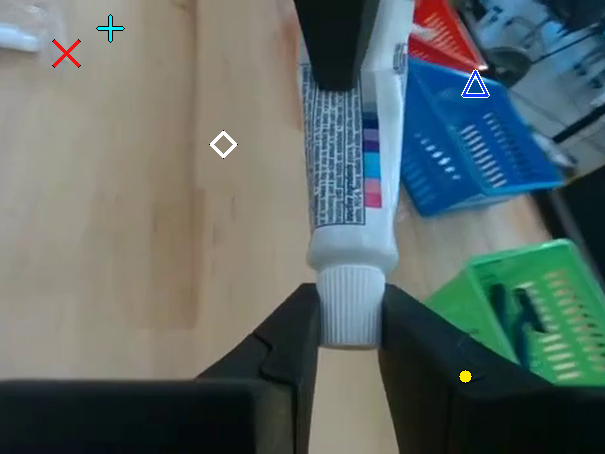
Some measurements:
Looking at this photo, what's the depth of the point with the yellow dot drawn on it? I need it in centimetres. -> About 6.0 centimetres
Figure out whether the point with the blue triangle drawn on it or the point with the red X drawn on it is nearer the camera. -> The point with the red X drawn on it
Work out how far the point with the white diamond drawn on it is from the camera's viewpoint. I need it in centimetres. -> About 23.2 centimetres
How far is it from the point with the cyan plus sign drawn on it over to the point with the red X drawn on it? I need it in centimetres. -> About 3.5 centimetres
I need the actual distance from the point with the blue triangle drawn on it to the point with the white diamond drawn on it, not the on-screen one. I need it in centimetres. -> About 24.5 centimetres
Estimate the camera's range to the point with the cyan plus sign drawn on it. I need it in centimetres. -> About 22.7 centimetres
